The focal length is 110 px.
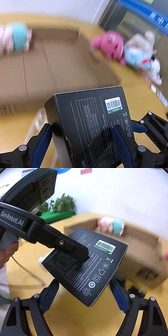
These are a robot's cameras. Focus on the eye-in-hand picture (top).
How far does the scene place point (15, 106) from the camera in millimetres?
175

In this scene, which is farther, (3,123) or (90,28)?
(90,28)

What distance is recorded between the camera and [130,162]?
2.39 inches

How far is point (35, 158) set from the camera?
0.210 ft

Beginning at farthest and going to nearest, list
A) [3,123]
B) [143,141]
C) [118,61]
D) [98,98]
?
[118,61], [143,141], [3,123], [98,98]

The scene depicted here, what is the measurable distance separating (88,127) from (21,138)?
7.28 inches

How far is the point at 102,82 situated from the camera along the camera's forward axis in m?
0.40

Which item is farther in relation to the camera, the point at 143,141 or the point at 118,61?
the point at 118,61

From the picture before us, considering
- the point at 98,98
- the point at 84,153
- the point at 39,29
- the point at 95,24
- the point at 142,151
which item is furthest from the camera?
the point at 95,24

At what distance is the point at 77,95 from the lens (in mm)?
110

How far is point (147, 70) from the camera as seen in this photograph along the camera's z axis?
60.9 cm

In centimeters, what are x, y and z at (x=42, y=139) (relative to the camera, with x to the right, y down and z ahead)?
(-3.7, 4.8, 8.5)

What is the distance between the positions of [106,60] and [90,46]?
15.2 centimetres

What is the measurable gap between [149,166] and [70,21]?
3.151ft

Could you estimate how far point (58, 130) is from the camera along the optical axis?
3.91 inches

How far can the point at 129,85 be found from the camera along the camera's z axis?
0.51m

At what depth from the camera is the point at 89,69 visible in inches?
17.59

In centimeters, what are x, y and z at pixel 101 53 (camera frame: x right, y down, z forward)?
(9.7, -16.7, 60.0)

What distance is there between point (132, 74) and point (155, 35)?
1.301 ft

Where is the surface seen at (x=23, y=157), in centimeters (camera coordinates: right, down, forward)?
(-4.3, 5.1, 5.9)

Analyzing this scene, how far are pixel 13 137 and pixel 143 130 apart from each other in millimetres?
263

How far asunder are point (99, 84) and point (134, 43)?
431 millimetres

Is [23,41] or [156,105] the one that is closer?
[23,41]
